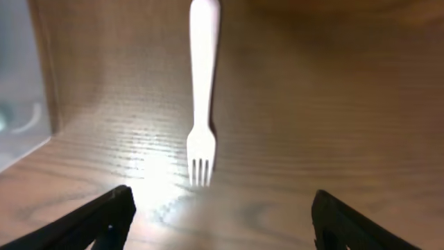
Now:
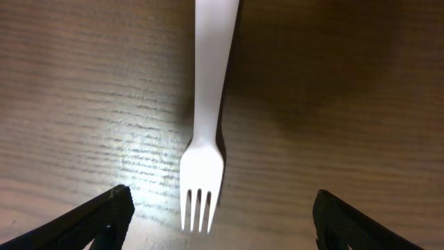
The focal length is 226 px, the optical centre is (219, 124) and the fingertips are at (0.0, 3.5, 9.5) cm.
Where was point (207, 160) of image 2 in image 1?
[204, 139]
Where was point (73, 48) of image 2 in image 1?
[116, 72]
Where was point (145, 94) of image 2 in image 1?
[162, 98]
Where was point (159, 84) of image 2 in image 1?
[171, 91]
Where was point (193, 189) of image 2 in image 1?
[196, 158]
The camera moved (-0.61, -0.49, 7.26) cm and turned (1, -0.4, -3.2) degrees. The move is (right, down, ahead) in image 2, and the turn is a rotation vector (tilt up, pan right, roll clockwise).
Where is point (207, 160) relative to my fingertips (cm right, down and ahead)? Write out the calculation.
Match in image 1: (204, 139)
Lens distortion: small
With the camera's turn undone = (204, 139) rotated by (-1, 0.4, 3.2) degrees = (205, 142)
Shift in y = 142 - 160 = -18 px
Pixels from centre = 142 - 124 = 18 px
Depth = (focal length * move down - pixels from centre * move ahead) / shift = (226 * (-0.49) - 18 * 7.26) / (-18) = (-110.74 - 130.68) / (-18) = -241.42 / (-18) = 13.4 cm
Right of the camera = (x - centre x) * depth / focal length = (207 - 219) * 13.4 / 226 = -0.7 cm
Down from the camera = (y - centre y) * depth / focal length = (160 - 124) * 13.4 / 226 = 2.1 cm
From the fingertips = (right, down, depth) - fingertips = (-0.7, 2.1, 13.4) - (0.0, 3.5, 9.5) = (-0.7, -1.4, 3.9) cm
Between the fingers? no
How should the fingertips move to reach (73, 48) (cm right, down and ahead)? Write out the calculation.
Match in image 1: (116, 72)
Lens distortion: small
With the camera's turn undone = (116, 72) rotated by (-1, 0.4, 3.2) degrees = (121, 71)
Shift in x = 121 - 73 = 48 px
Pixels from centre = 121 - 219 = -98 px
Depth = (focal length * move right - pixels from centre * move ahead) / shift = (226 * (-0.61) - (-98) * 7.26) / 48 = (-137.86 - (-711.48)) / 48 = 573.62 / 48 = 12.0 cm
Right of the camera = (x - centre x) * depth / focal length = (73 - 219) * 12.0 / 226 = -7.8 cm
Down from the camera = (y - centre y) * depth / focal length = (48 - 124) * 12.0 / 226 = -4.0 cm
From the fingertips = (right, down, depth) - fingertips = (-7.8, -4.0, 12.0) - (0.0, 3.5, 9.5) = (-7.8, -7.5, 2.5) cm
Between the fingers? no
